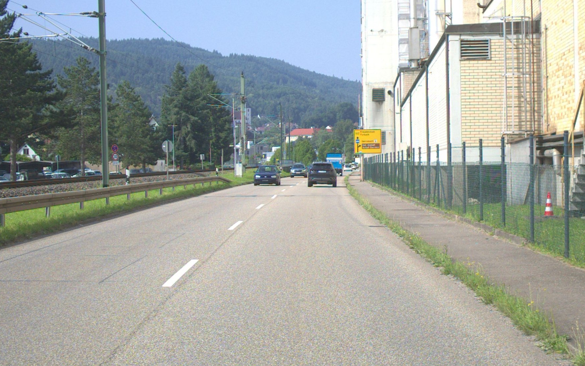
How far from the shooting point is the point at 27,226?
76.2 ft

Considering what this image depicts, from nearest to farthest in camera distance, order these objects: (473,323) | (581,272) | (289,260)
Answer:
1. (473,323)
2. (581,272)
3. (289,260)

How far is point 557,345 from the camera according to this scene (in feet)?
31.6

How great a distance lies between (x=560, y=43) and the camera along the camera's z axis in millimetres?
30490

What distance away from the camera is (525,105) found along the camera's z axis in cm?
3206

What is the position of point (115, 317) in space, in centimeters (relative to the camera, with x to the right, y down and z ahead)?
(-179, 135, 1153)

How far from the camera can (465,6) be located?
51.5 m

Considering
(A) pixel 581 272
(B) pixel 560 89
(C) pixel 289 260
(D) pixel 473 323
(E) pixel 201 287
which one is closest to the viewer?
(D) pixel 473 323

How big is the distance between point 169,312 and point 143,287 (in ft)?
8.10

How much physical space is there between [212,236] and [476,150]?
35.6 feet

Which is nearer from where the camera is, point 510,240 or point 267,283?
point 267,283

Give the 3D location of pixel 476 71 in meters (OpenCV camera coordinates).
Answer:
(5.21, -3.14, 32.21)

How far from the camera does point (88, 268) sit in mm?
16692

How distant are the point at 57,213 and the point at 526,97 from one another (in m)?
13.5

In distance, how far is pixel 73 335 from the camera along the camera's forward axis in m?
10.3

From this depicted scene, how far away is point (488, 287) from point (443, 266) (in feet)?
12.4

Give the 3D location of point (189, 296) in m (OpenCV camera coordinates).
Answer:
(-1.21, 1.31, 13.30)

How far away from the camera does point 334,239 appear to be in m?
23.6

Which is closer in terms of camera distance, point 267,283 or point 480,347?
point 480,347

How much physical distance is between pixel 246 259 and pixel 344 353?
30.2 ft

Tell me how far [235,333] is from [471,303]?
3527mm

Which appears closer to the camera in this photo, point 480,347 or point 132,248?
point 480,347

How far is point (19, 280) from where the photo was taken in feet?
49.3
